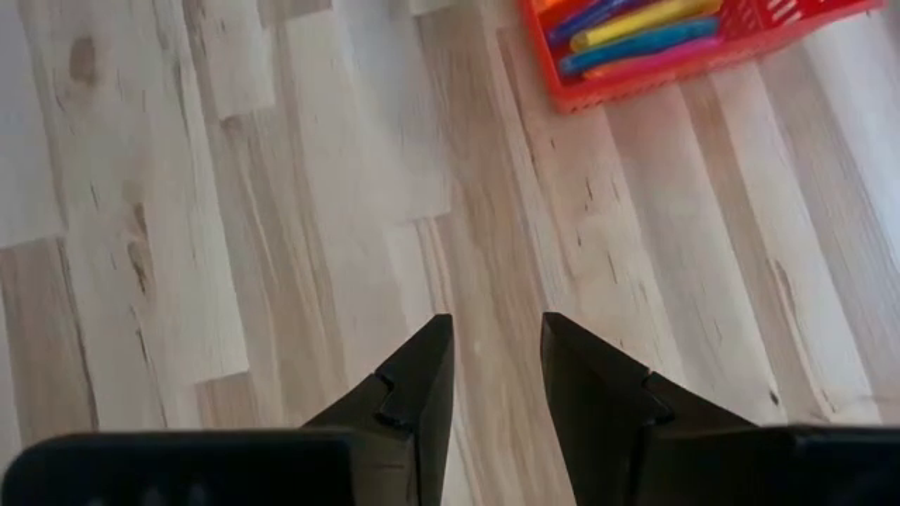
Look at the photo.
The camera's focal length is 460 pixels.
How far sideways must you move the gripper to be aligned with the yellow marker located at (626, 21) (cm)? No need to be exact.

8 centimetres to the right

How much reach is still needed along the approach axis to get level with the yellow marker located at (626, 21) (cm)? No need to be exact.

18 centimetres

Looking through the gripper camera, what's the vertical distance between the gripper's aim line and the yellow marker located at (626, 21) (cm)? No need to be exact.

9 centimetres up

